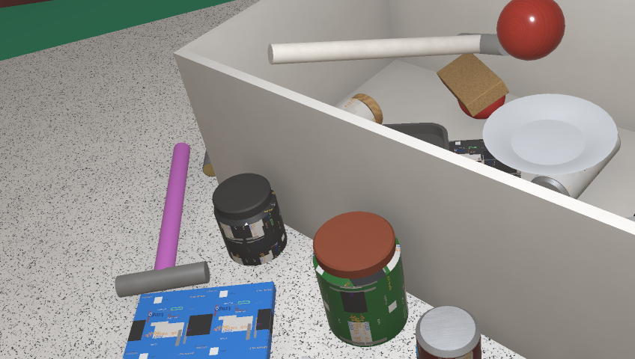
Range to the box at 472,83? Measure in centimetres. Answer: 90.1
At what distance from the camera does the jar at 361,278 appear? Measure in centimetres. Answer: 65.4
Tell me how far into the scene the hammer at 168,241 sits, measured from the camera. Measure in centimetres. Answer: 86.5
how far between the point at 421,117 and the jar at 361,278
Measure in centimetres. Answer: 42.0
